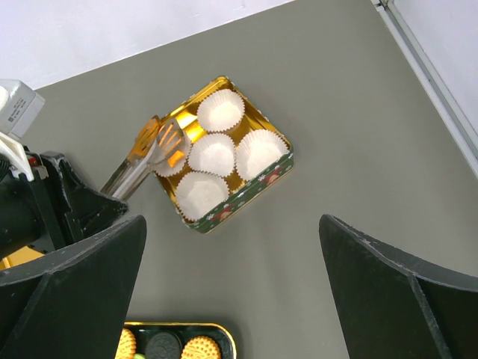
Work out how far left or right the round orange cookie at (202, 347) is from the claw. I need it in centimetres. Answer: 4.0 cm to the left
